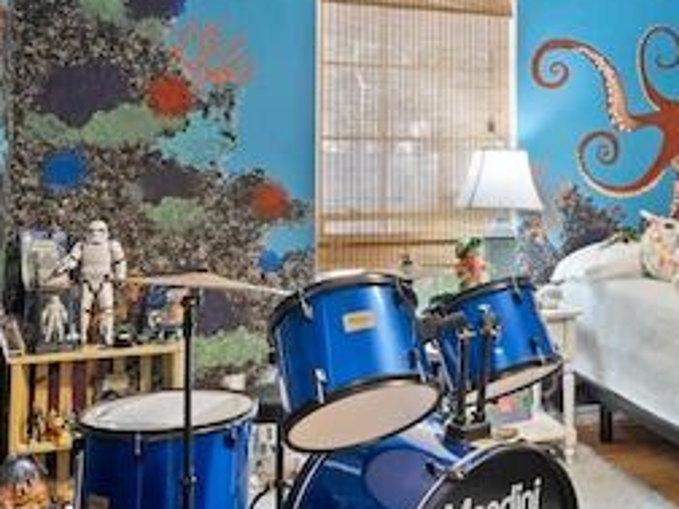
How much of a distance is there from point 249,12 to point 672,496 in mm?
2581

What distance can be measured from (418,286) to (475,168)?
593 millimetres

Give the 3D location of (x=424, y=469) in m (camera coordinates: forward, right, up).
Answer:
(1.62, 0.19, -0.44)

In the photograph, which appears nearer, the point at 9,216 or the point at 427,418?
the point at 427,418

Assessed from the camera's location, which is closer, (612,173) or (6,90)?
(6,90)

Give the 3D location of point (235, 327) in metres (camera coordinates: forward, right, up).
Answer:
(3.42, -0.40, -0.29)

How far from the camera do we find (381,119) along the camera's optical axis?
3.45 m

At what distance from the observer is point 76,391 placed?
301cm

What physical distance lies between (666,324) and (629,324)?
269 mm

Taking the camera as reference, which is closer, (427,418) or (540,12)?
(427,418)

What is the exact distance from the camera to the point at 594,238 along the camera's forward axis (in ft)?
12.1

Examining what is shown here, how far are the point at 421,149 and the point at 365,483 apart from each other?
2.07 meters

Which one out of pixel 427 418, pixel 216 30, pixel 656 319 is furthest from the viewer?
pixel 216 30

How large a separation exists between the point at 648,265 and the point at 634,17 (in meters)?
1.35

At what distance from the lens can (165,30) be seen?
326 cm

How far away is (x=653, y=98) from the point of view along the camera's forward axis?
367 centimetres

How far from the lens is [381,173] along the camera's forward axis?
3.48 metres

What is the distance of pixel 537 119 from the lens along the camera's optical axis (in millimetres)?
3583

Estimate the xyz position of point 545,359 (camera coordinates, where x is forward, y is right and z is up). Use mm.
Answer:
(2123, 591, -299)

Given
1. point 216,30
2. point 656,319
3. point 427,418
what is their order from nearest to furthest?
1. point 427,418
2. point 656,319
3. point 216,30

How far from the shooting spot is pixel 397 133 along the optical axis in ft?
11.4

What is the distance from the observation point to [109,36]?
3.23 meters

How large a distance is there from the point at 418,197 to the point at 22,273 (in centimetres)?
157
